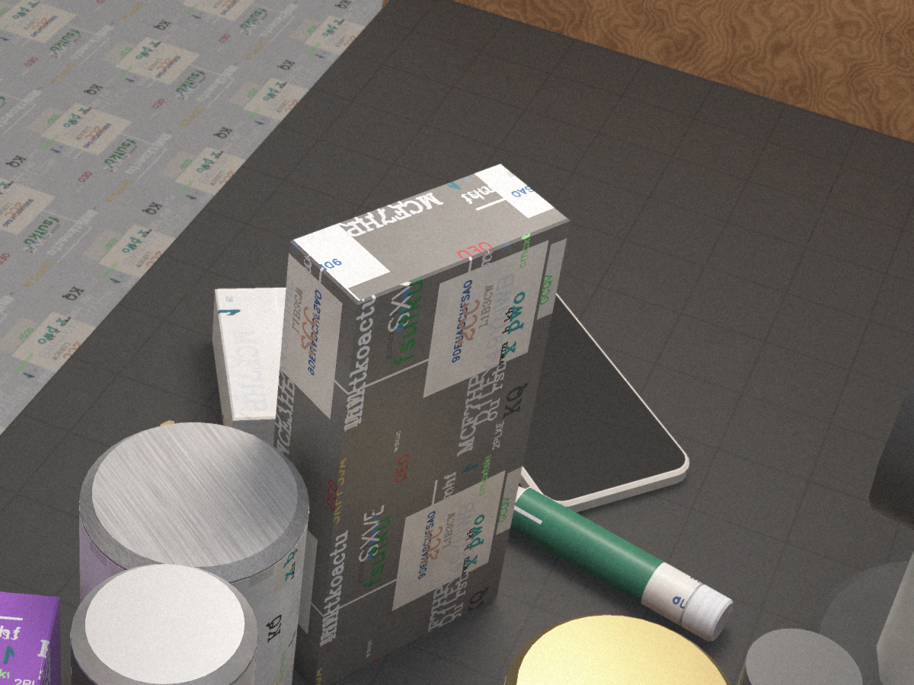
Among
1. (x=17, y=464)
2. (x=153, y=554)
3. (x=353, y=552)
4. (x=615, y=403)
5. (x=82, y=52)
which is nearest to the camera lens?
(x=153, y=554)

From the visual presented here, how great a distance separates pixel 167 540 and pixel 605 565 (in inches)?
8.34

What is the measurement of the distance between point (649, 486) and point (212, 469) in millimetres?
236

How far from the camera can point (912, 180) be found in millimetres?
1017

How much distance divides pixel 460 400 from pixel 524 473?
14.9 cm

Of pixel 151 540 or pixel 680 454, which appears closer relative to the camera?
pixel 151 540

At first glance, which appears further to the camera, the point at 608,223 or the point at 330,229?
the point at 608,223

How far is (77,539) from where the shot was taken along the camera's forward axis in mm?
754

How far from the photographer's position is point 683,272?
93.2cm

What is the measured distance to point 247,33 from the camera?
2264 millimetres

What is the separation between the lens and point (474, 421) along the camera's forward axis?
672mm

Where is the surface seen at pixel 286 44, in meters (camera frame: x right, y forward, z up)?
(-0.198, 2.255, 0.346)

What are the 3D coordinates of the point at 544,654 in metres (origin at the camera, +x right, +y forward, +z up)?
(0.031, 0.692, -0.111)

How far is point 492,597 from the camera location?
2.474ft

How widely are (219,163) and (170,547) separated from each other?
1.484 m

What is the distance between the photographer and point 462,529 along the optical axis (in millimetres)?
710

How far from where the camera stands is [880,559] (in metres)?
0.799
